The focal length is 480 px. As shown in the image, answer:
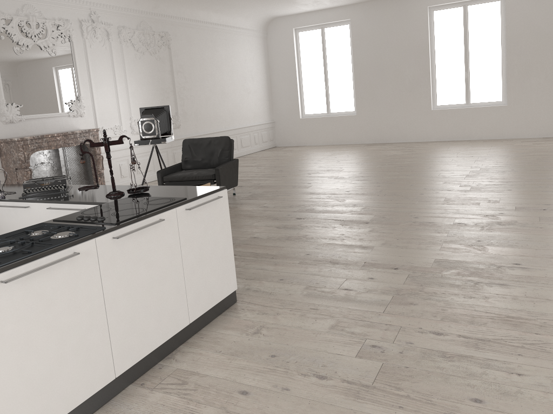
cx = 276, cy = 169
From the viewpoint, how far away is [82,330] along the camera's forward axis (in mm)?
2330

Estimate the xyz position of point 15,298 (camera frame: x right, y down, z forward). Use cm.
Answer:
(-111, 55, 203)

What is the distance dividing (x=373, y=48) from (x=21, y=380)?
12222 millimetres

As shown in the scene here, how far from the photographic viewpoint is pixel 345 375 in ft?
8.30

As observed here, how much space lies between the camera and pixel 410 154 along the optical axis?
412 inches

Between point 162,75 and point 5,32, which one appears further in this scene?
point 162,75

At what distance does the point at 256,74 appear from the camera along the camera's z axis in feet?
45.2

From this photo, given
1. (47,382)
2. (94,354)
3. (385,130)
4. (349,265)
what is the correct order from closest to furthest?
1. (47,382)
2. (94,354)
3. (349,265)
4. (385,130)

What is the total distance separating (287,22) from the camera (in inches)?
549

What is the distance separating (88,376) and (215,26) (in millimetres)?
10645

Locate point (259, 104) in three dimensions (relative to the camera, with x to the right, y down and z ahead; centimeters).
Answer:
(-50, -187, 1391)

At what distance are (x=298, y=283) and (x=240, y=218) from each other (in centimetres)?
243

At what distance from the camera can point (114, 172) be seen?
8.99 m

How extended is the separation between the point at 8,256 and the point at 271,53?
1283 cm

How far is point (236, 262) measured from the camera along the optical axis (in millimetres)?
4450

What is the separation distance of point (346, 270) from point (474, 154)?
6.79 m

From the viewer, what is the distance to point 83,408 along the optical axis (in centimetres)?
234

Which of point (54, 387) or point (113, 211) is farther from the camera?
point (113, 211)

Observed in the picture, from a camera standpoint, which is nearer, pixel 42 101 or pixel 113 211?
pixel 113 211

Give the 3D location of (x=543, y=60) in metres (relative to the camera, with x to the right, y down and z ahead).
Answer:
(6.23, -2.55, 11.17)

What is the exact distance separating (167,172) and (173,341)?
4402mm

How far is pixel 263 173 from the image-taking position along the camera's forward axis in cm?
969

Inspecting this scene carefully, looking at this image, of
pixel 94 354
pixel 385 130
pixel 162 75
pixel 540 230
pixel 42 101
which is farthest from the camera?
pixel 385 130
